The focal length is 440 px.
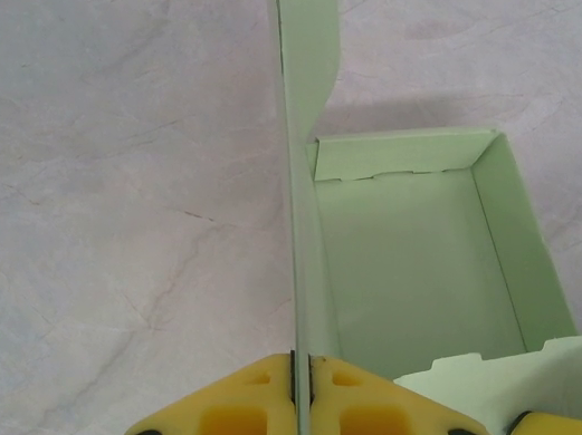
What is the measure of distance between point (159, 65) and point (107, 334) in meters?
0.164

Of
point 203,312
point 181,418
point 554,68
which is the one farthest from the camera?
point 554,68

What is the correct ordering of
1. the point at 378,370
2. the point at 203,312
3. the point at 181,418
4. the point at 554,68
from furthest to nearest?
the point at 554,68 > the point at 203,312 > the point at 378,370 > the point at 181,418

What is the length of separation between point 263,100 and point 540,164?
7.09 inches

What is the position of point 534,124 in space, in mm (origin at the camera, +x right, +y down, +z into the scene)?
(157, -60, 278)

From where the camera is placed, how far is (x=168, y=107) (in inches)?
10.62

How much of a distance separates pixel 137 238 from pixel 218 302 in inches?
2.38

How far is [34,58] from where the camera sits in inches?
10.67

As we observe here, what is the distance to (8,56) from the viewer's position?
271mm

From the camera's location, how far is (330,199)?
0.258m

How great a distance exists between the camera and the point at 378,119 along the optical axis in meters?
0.274

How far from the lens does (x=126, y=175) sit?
26.3 centimetres

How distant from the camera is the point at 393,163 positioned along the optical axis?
0.251 metres

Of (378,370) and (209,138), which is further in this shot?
(209,138)

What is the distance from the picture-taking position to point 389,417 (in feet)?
0.231

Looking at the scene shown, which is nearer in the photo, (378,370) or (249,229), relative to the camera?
(378,370)

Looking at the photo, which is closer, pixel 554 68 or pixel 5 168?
pixel 5 168

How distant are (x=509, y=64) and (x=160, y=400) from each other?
300 millimetres

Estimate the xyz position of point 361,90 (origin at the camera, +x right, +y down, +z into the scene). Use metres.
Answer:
(0.045, -0.080, 0.276)

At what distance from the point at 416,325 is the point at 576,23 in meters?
0.233

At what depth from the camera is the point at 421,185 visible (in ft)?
0.865

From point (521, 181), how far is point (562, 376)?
0.344 ft

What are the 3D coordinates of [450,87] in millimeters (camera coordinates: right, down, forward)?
(103, -84, 279)
